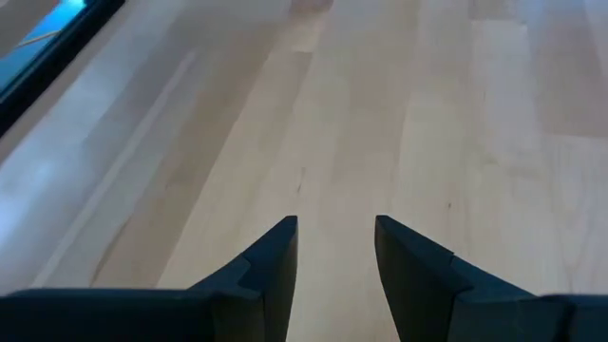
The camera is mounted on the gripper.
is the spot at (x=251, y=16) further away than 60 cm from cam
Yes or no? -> no
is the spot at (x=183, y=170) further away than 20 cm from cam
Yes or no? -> yes
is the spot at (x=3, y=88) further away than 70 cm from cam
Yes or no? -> no
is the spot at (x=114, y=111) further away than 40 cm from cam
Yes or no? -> no
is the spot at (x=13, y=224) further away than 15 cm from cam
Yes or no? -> yes
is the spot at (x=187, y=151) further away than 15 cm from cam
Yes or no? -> yes
